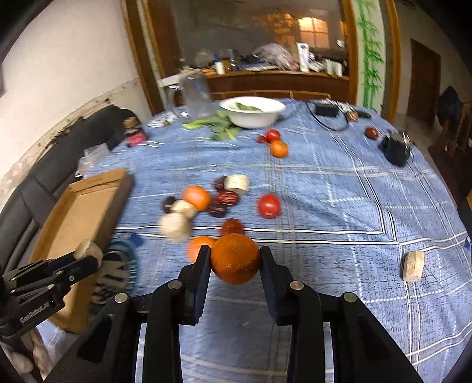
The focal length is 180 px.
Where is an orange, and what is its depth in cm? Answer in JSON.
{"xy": [235, 258], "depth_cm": 10.4}
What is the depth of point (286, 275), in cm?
8.6
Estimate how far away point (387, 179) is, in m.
0.226
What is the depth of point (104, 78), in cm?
94.5
